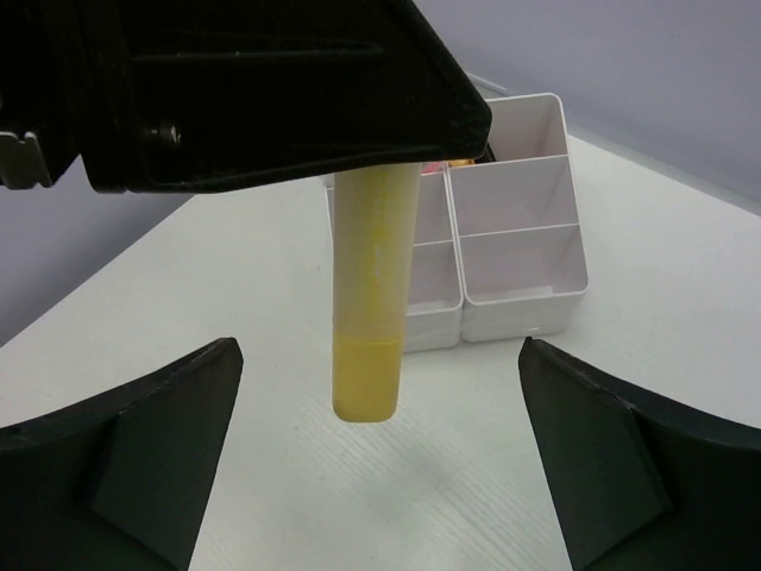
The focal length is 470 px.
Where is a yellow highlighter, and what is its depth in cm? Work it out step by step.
Location: (371, 299)
Opposite edges: (333, 287), (407, 295)
Size in pixels = sqrt((407 - 333)^2 + (295 - 287)^2) = 74 px
True size ≈ 2.4 cm
Distance from the camera = focal length * true size / size in pixels = 470 * 2.4 / 74 = 15.2 cm
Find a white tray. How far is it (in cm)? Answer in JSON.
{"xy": [523, 312], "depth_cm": 36.2}
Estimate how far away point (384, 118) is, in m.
0.10
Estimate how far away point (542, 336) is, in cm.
40.5
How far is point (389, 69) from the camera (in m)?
0.10
